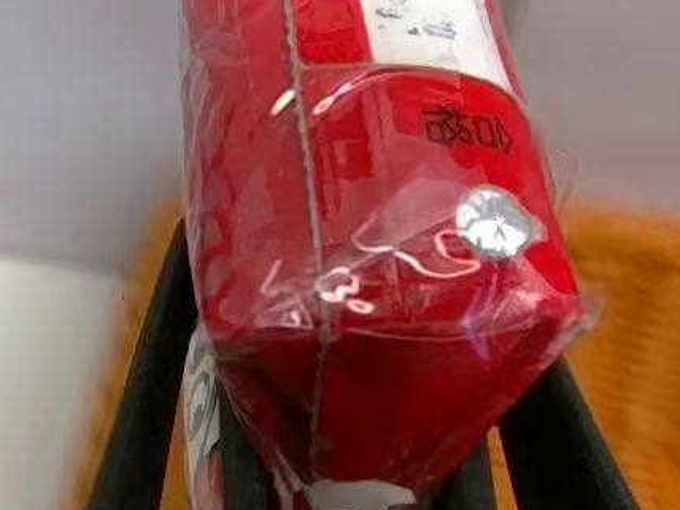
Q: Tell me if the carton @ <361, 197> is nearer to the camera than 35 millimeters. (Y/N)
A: N
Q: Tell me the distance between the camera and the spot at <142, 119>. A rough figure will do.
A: 311 millimeters
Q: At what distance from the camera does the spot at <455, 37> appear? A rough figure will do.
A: 81 millimeters
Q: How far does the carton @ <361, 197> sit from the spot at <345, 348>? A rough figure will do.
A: 11 millimeters
